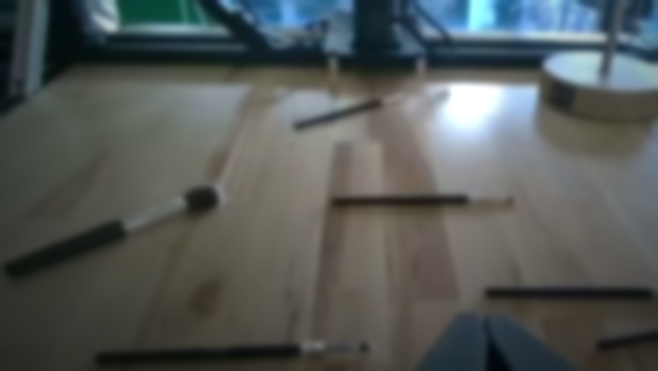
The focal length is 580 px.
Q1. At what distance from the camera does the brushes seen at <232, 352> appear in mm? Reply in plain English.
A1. Estimated at 313 mm.

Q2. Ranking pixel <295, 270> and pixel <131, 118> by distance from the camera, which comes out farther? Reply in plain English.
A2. The more distant is pixel <131, 118>.

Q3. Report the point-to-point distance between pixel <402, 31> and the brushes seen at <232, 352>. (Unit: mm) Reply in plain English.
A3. Roughly 552 mm in a straight line.

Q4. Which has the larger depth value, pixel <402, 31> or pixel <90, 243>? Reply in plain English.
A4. Farther: pixel <402, 31>

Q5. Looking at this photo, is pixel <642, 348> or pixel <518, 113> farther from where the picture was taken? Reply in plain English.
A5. Pixel <518, 113> is the more distant one.

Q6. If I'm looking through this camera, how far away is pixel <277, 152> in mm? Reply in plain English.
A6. 532 mm from the camera.

